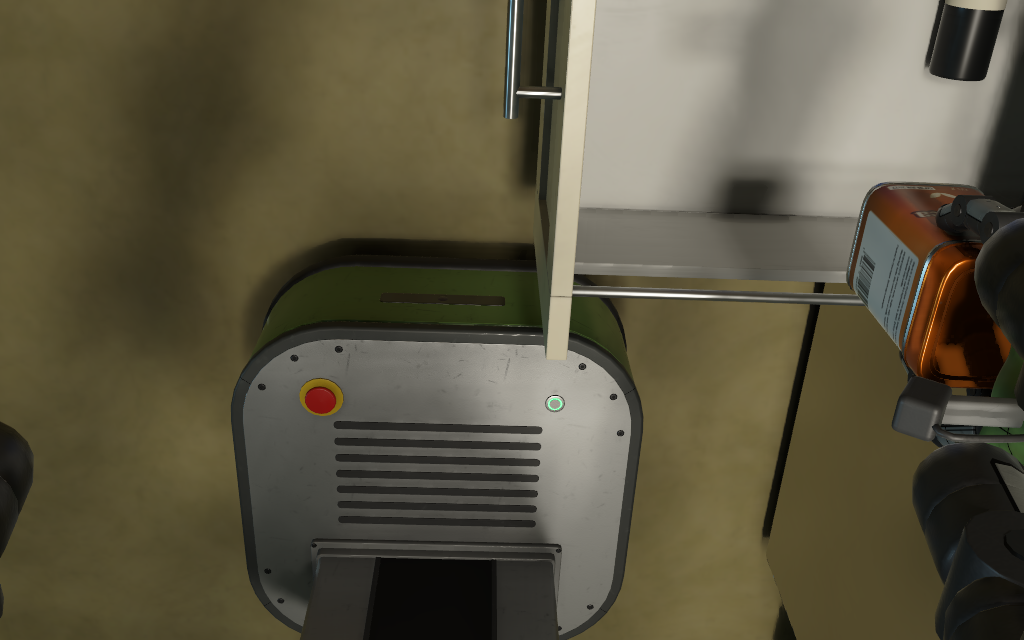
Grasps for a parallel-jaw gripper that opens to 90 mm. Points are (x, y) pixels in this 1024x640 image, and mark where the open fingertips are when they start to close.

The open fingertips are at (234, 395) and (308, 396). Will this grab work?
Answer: No

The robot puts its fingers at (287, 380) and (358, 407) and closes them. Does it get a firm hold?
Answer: Yes

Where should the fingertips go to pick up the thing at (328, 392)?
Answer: [[283, 396], [356, 399]]

